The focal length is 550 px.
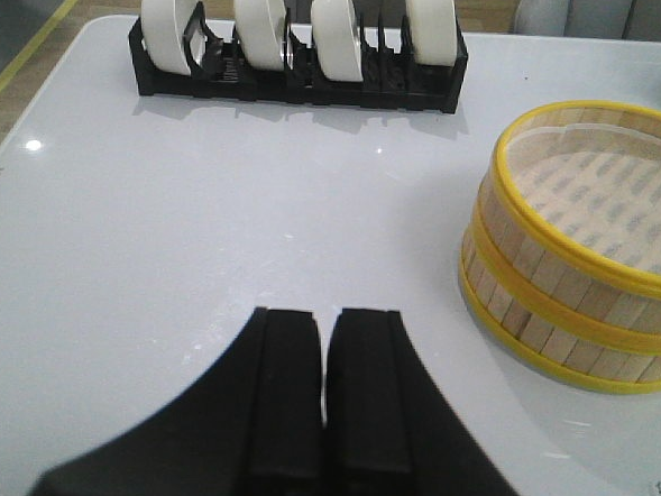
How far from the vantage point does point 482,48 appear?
816mm

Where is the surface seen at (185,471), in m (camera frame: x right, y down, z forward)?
(-0.017, 0.026, 0.066)

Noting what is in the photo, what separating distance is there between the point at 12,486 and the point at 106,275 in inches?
7.06

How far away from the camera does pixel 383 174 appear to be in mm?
607

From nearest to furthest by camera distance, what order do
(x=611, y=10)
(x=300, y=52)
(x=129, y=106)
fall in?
(x=129, y=106) → (x=300, y=52) → (x=611, y=10)

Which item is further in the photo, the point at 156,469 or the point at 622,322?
the point at 622,322

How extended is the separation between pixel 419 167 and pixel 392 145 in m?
0.05

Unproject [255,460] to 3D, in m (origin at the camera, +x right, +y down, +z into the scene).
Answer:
(-0.010, 0.028, 0.074)

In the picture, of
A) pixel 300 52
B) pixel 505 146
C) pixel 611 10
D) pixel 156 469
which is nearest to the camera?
pixel 156 469

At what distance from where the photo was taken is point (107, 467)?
66 millimetres

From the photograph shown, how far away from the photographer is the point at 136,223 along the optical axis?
1.751 feet

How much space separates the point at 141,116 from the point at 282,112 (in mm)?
168

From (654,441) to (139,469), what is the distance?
0.45 m

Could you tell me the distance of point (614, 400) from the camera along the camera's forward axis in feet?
1.43

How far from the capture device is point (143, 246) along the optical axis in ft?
1.69

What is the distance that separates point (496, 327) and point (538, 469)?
0.11 metres

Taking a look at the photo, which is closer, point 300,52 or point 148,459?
point 148,459

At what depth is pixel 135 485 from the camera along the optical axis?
2.47 inches

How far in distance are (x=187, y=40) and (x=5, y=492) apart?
0.51 metres

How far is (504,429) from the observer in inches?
16.26

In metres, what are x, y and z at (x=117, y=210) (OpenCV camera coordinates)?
(-0.211, -0.037, 0.544)

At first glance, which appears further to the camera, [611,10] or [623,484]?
[611,10]

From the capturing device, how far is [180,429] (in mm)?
75
